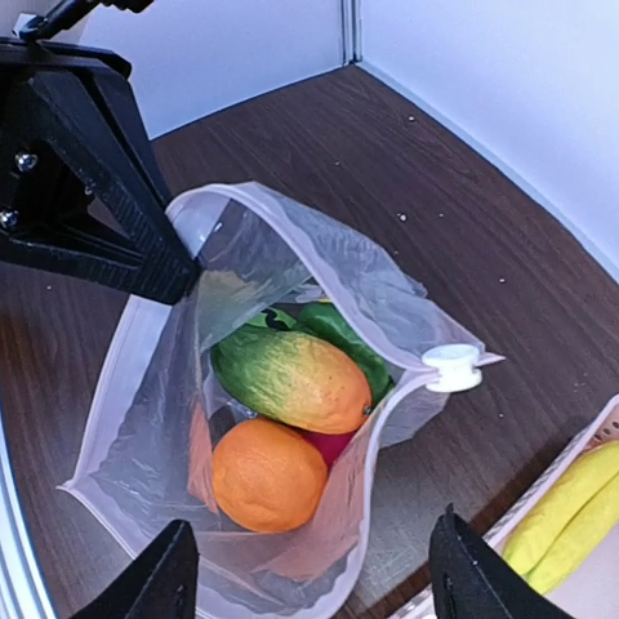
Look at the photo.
What depth would a depth sensor at the camera report for the bag located at (266, 248)? The bag located at (266, 248) appears at a camera distance of 13.7 cm.
What's the planar correction from the current tool axis to the bag located at (266, 248)? In the plane normal to the approach direction, the tool must move to align with the bag located at (266, 248) by 1.5 cm to the left and 4.9 cm up.
